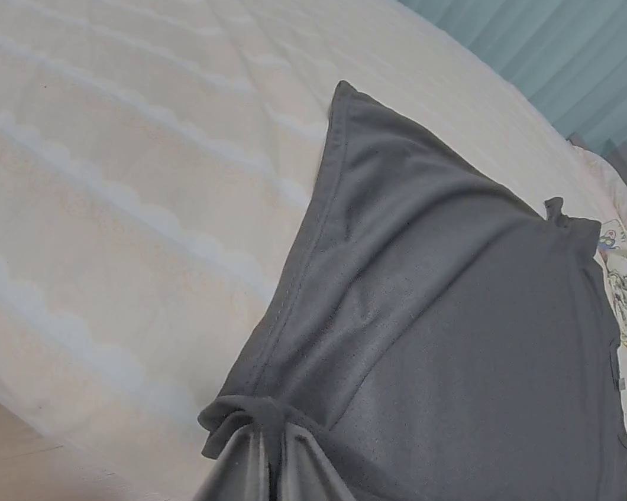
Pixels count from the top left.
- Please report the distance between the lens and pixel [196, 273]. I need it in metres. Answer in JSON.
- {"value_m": 0.155}
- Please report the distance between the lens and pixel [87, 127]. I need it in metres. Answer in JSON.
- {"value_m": 0.167}
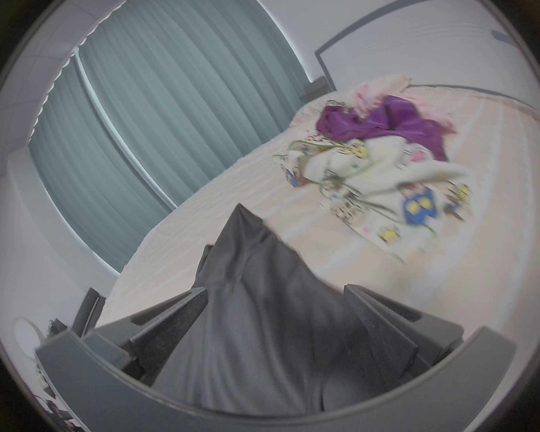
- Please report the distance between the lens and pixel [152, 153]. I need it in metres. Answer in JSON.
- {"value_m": 1.091}
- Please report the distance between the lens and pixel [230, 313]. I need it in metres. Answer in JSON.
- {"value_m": 0.152}
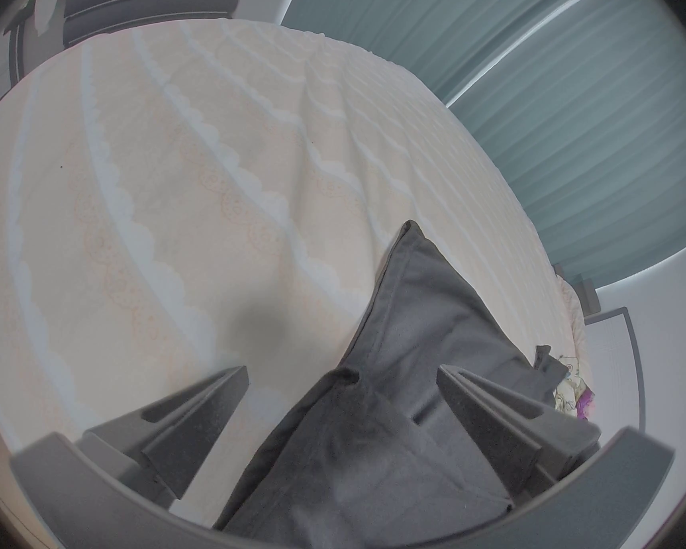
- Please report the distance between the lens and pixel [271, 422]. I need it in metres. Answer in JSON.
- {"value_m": 0.088}
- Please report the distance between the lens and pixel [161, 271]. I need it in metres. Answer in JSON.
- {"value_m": 0.083}
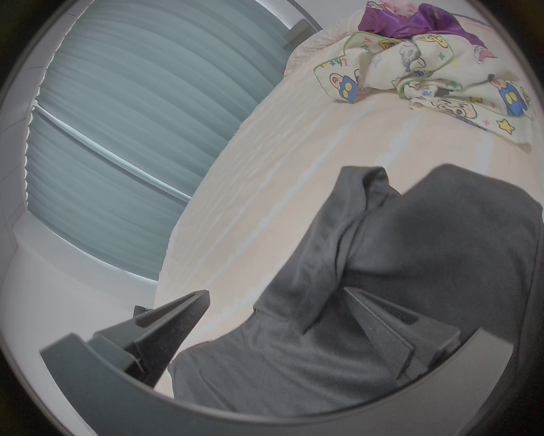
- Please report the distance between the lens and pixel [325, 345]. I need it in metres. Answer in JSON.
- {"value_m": 0.079}
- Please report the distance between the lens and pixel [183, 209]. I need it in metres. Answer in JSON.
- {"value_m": 1.360}
